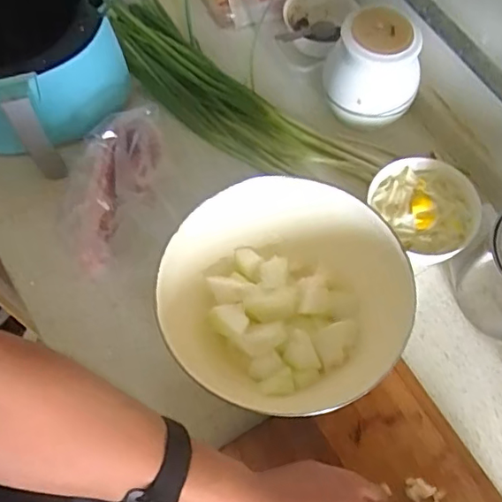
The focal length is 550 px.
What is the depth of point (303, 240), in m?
0.550
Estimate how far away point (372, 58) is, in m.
0.672
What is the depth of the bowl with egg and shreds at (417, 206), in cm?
69.7
